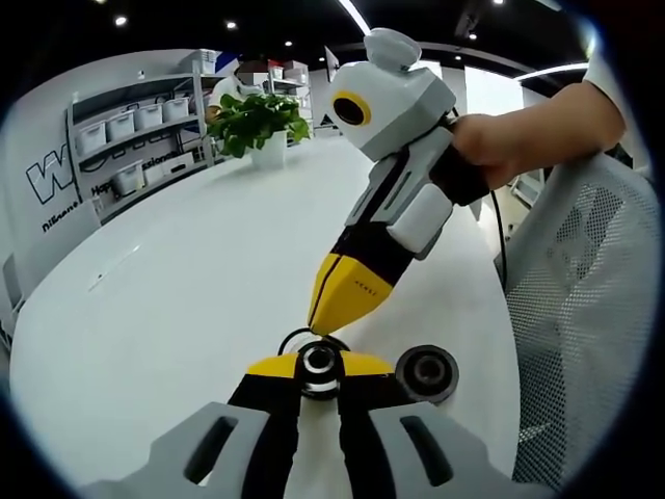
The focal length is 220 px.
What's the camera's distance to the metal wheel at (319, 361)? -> 12.5 cm.
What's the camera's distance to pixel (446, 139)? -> 9.1 cm.
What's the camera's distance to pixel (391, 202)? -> 10.6 cm.
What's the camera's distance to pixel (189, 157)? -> 201.8 cm.
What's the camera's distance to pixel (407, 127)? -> 10.6 cm.
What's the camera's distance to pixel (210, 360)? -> 14.1 cm.
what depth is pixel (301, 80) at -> 340.7 cm.
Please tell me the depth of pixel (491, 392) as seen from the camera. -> 9.7 cm.
